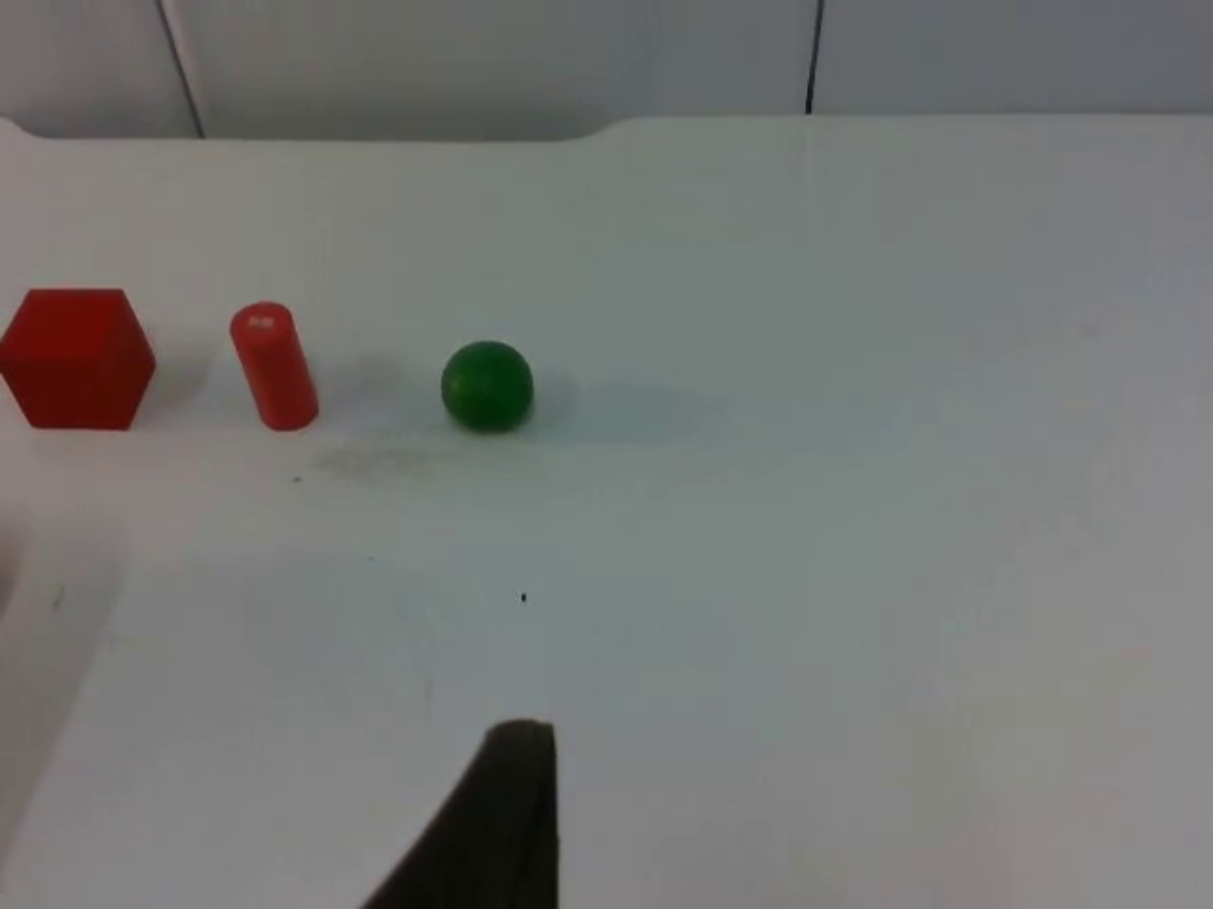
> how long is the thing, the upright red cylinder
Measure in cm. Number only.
6.6
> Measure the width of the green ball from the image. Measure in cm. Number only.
4.4
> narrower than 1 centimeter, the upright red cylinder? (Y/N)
N.
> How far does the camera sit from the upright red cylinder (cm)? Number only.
54.1
